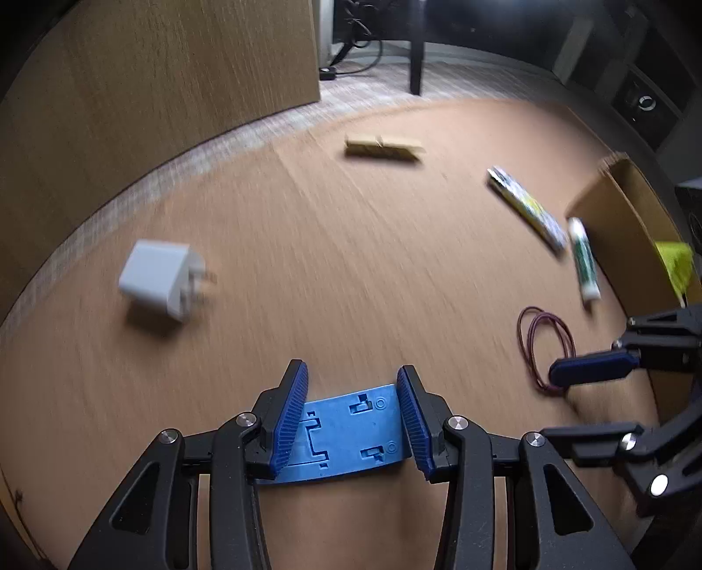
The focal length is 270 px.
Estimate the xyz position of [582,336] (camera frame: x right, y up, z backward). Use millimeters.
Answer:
(167, -27, -144)

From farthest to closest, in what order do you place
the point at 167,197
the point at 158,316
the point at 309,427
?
the point at 167,197, the point at 158,316, the point at 309,427

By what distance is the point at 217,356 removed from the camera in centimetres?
12.9

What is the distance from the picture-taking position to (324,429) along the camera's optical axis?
0.109 meters

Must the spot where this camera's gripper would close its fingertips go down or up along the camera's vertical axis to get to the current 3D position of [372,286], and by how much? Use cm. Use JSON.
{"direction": "up", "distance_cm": 4.2}

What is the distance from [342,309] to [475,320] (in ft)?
0.249

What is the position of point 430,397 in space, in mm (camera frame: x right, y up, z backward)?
(29, -36, -93)

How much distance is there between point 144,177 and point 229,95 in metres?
0.110

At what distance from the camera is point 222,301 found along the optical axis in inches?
5.51

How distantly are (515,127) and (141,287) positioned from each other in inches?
15.62

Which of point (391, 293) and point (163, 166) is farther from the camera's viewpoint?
point (163, 166)

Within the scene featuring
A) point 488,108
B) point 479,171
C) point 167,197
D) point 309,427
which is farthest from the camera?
point 488,108

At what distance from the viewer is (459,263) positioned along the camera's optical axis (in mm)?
157

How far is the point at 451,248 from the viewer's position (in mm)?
160

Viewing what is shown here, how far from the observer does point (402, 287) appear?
0.487ft

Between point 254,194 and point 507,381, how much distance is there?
200 millimetres

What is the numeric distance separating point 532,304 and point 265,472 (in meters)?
0.174

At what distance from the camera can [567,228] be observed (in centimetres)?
18.0

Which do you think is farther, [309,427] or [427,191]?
[427,191]

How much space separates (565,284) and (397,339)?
0.143 meters

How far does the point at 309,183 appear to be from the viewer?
0.570ft

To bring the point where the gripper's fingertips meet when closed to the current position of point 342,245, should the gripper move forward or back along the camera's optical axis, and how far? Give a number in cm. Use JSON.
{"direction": "forward", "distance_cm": 2.6}

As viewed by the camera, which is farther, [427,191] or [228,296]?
[427,191]

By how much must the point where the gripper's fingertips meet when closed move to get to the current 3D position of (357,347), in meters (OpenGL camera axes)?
(0.002, 0.011, -0.005)

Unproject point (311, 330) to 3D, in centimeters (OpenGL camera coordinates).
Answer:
(-2.1, -1.6, -13.7)

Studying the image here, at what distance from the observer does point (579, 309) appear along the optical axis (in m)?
0.151

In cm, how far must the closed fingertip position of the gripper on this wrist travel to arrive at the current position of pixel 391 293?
4.6
